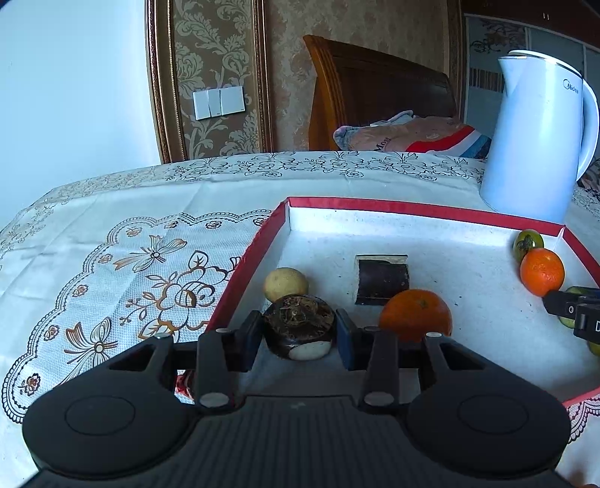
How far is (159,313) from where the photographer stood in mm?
182

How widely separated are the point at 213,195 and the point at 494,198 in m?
0.380

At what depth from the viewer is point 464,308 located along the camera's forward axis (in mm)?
173

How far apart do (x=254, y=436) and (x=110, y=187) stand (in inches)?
21.14

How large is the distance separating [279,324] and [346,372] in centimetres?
4.7

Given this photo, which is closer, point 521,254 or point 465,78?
point 521,254

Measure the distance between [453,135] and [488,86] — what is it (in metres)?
2.300

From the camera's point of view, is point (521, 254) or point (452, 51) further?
point (452, 51)

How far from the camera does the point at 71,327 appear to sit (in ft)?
0.539

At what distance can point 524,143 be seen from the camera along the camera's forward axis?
0.244 metres

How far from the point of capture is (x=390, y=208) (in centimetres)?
24.0

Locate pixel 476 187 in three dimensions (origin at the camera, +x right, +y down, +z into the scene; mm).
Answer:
(280, -96, 367)

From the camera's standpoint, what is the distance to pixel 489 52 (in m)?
2.087

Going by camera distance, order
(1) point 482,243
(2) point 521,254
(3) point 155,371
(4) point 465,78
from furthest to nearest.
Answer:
(4) point 465,78
(1) point 482,243
(2) point 521,254
(3) point 155,371

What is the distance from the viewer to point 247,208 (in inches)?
12.42

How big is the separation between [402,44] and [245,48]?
4.123 feet

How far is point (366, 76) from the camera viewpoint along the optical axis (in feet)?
3.611

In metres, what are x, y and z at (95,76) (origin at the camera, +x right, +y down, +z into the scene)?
(-0.558, -0.478, 0.511)

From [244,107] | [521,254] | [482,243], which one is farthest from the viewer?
[244,107]

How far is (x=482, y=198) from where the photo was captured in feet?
1.104

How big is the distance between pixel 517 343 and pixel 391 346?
134mm

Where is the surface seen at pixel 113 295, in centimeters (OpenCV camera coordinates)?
(-15.4, 3.8, 19.7)

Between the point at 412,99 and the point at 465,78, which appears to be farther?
the point at 465,78
